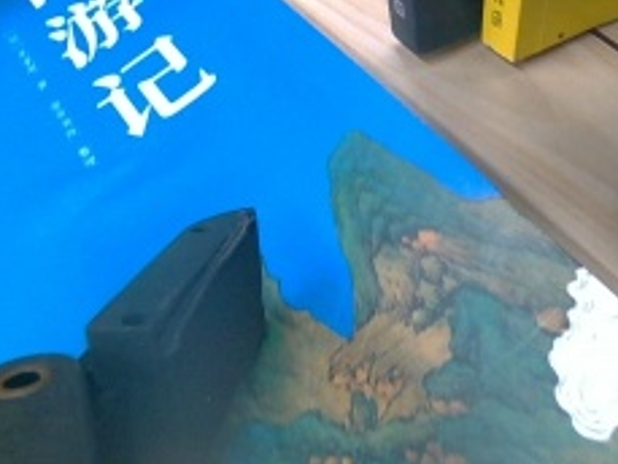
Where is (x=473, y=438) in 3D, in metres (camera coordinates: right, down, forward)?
(0.025, 0.031, 0.086)

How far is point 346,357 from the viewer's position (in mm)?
100

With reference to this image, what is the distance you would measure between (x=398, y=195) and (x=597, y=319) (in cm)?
4.3

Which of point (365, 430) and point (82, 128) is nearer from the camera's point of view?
point (365, 430)

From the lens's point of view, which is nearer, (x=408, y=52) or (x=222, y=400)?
(x=222, y=400)

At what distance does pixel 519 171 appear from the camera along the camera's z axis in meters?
0.150

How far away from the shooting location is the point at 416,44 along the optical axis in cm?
17.2

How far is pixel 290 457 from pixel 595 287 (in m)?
0.056

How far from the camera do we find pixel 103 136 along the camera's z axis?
0.475 ft

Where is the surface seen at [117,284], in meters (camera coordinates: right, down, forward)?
(-0.032, 0.009, 0.106)

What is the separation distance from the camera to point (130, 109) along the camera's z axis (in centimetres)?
14.6

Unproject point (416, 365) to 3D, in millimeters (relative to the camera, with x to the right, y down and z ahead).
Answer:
(18, 22, 95)

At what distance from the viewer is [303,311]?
0.351 ft

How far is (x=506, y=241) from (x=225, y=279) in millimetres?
50

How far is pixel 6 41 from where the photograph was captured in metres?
0.171

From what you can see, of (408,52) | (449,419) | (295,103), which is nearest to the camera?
(449,419)

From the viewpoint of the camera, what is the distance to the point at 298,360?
0.338 feet

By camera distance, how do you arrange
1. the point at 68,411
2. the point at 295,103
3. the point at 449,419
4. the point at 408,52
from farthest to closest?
the point at 408,52 > the point at 295,103 > the point at 449,419 > the point at 68,411

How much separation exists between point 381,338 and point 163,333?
43mm

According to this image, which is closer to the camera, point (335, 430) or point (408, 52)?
point (335, 430)

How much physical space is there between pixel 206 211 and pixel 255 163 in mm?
15

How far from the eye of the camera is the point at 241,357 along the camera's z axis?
3.56 inches

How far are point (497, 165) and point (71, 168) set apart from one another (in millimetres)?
104
